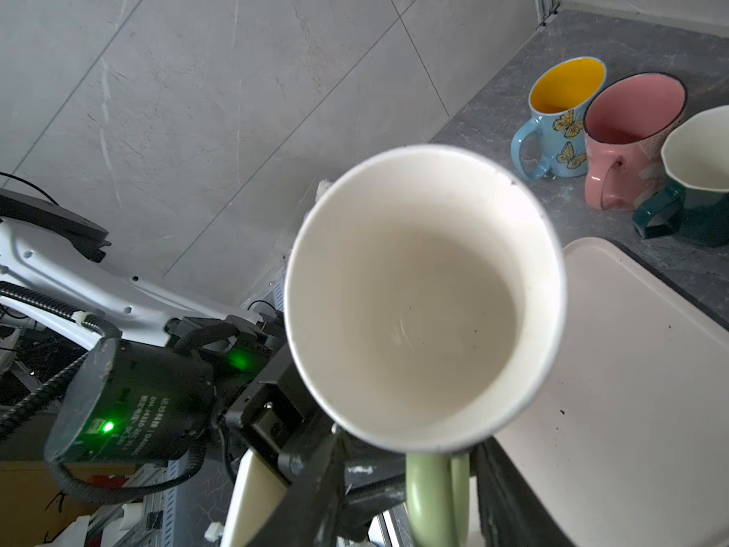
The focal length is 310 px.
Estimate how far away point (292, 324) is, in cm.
9.2
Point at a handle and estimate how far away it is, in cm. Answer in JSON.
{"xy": [436, 473], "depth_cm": 8.5}
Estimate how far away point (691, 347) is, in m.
0.30
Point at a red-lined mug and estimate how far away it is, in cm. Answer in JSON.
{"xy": [632, 116], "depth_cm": 35.0}
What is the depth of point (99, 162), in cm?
51.4
